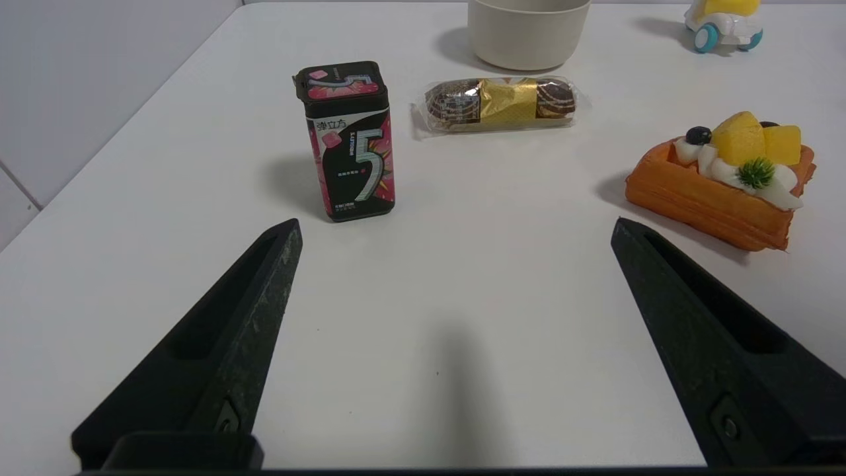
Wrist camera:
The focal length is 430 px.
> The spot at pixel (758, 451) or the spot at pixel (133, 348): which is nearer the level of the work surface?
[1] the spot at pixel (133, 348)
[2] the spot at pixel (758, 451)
[1] the spot at pixel (133, 348)
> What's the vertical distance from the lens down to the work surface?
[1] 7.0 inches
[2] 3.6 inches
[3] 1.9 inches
[1] 7.0 inches
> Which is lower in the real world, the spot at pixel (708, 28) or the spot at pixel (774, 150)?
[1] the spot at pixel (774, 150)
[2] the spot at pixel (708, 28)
[2] the spot at pixel (708, 28)
